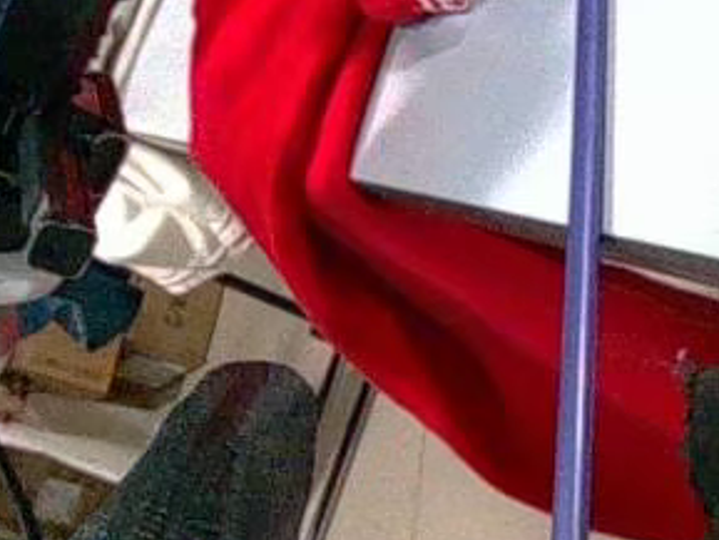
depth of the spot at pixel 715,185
7.3 inches
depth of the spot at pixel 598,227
8.1 inches
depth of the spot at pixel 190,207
32.5 inches
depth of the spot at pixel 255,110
13.6 inches
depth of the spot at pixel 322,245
12.9 inches
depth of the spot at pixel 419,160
11.1 inches
